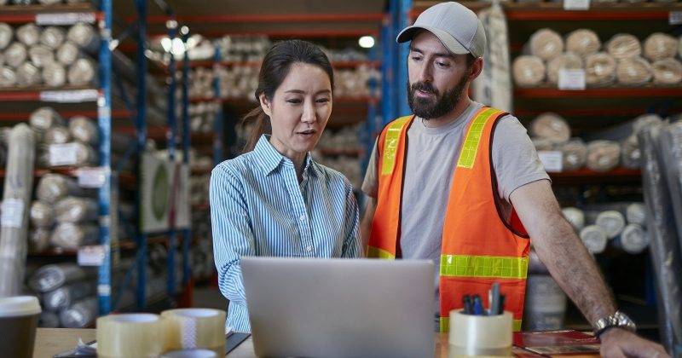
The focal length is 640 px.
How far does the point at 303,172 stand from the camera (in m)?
1.96

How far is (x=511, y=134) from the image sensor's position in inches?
81.1

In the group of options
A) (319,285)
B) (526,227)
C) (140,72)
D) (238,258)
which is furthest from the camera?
(140,72)

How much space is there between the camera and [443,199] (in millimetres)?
2162

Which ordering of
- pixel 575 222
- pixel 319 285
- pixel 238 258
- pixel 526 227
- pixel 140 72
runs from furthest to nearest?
1. pixel 140 72
2. pixel 575 222
3. pixel 526 227
4. pixel 238 258
5. pixel 319 285

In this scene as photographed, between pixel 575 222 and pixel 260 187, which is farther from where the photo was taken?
pixel 575 222

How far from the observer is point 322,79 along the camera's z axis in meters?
1.88

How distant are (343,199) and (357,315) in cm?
89

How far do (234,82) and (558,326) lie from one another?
545 cm

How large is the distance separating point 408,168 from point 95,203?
3.30m

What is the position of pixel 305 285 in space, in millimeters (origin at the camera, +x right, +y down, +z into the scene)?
(-62, 187, 1129)

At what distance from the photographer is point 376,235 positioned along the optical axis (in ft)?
7.56

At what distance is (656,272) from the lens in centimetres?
393

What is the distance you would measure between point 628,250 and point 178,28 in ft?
17.1

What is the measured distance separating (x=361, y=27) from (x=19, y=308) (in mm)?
7601

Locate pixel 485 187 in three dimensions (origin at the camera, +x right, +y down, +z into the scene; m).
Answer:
(0.46, 0.03, 2.05)

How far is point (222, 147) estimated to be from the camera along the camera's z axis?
8492 mm

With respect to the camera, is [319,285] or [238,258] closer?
[319,285]

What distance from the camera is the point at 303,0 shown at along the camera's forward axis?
23.7 feet

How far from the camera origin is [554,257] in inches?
74.0

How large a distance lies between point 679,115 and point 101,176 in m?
4.02

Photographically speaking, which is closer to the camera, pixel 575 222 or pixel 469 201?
pixel 469 201

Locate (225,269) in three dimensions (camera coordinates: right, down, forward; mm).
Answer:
(-291, 229, 1613)
